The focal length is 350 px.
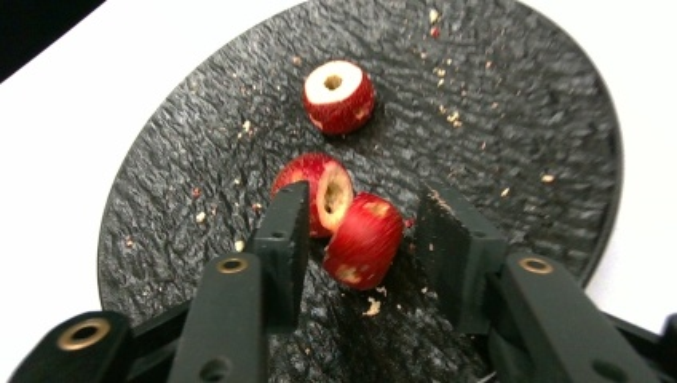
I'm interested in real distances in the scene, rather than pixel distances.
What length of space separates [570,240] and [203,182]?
0.483 feet

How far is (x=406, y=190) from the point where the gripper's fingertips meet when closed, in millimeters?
25

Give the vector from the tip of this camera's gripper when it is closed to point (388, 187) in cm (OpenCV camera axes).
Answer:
(1.1, -0.8, 2.1)

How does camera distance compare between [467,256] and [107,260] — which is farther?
[107,260]

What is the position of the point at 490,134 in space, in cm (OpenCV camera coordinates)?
(5.5, -2.0, 12.4)

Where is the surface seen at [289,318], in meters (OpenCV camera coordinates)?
(-0.010, 0.027, 0.072)

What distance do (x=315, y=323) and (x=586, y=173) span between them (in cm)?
9.2

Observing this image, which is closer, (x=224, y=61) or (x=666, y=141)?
(x=666, y=141)

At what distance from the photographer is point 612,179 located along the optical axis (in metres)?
0.094

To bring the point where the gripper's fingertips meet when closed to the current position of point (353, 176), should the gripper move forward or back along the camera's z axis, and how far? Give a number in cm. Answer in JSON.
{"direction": "forward", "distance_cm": 2.9}

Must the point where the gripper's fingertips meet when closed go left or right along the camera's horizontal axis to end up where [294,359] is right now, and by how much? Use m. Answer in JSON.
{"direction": "left", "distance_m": 0.022}

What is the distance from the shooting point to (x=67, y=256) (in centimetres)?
19.2

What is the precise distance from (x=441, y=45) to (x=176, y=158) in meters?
0.139

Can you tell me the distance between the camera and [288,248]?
0.069 meters

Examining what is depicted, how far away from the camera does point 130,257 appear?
5.77 inches

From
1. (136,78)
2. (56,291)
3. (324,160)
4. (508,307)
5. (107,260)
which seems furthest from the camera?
(136,78)

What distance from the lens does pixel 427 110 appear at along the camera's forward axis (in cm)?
14.4

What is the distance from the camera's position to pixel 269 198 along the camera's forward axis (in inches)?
5.89

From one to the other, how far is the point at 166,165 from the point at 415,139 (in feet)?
0.405

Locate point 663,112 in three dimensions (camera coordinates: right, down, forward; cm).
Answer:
(11.6, -2.8, 12.3)

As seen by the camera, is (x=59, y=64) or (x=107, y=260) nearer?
(x=107, y=260)

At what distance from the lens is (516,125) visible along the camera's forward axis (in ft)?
0.394

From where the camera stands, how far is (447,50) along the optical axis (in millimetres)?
152

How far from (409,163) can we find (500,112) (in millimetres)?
37

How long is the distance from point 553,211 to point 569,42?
0.066m

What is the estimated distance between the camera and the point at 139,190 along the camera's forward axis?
16.8cm

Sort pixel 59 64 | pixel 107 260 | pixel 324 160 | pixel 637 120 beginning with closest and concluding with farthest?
1. pixel 324 160
2. pixel 637 120
3. pixel 107 260
4. pixel 59 64
